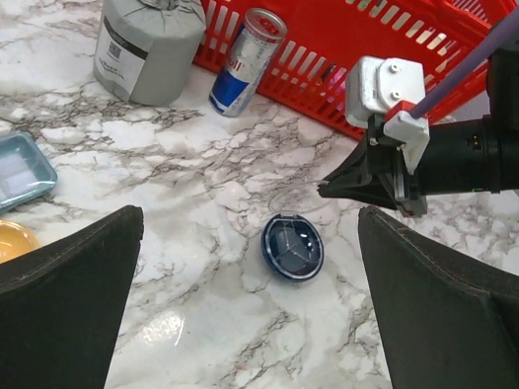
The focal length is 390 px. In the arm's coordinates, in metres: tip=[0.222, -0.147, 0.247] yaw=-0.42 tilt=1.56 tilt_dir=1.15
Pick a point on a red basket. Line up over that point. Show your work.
Red basket: pixel (378, 17)
Going straight down, the gripper lands at: (141, 353)
Error right in the image ~ 0.162 m
Error up in the image ~ 0.317 m
Image right, in the arm's axes = (cos(yaw), sin(yaw)) = (cos(-0.42), sin(-0.42)) = (0.913, -0.408)
Image up, in the arm's axes = (-sin(yaw), cos(yaw)) = (0.408, 0.913)
Move = error right * image right + error up * image up = 0.162 * (0.913, -0.408) + 0.317 * (0.408, 0.913) = (0.277, 0.223) m
Goal = tip + move = (0.222, -0.147) + (0.277, 0.223) = (0.499, 0.076) m
Length of the move = sqrt(0.277**2 + 0.223**2) = 0.356 m
Lined up before moving (within 0.02 m)? 0.356 >= 0.02, so no
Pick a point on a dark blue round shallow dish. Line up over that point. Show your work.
Dark blue round shallow dish: pixel (290, 241)
Going straight down, the gripper lands at: (141, 353)
Error right in the image ~ 0.131 m
Error up in the image ~ 0.120 m
Image right, in the arm's axes = (cos(yaw), sin(yaw)) = (cos(-0.42), sin(-0.42)) = (0.913, -0.408)
Image up, in the arm's axes = (-sin(yaw), cos(yaw)) = (0.408, 0.913)
Move = error right * image right + error up * image up = 0.131 * (0.913, -0.408) + 0.120 * (0.408, 0.913) = (0.169, 0.056) m
Goal = tip + move = (0.222, -0.147) + (0.169, 0.056) = (0.391, -0.091) m
Length of the move = sqrt(0.169**2 + 0.056**2) = 0.178 m
Lined up before moving (within 0.02 m)? 0.178 >= 0.02, so no
